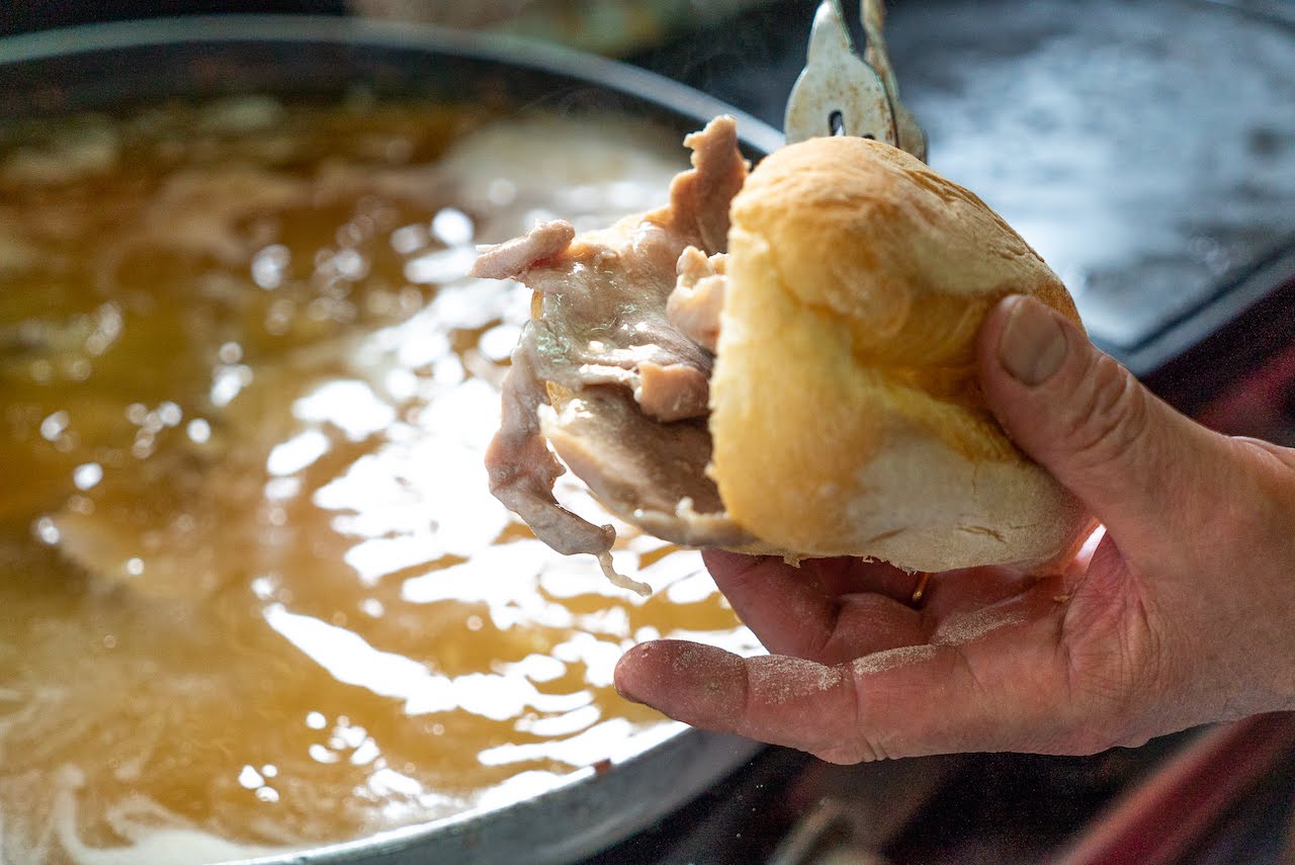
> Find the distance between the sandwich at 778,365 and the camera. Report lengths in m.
0.260 metres
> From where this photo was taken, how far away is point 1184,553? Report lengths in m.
0.298 metres
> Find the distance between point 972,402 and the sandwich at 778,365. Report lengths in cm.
5.2 centimetres
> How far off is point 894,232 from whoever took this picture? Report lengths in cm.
26.8 centimetres
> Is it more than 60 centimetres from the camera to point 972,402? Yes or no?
no
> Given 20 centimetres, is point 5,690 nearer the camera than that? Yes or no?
no
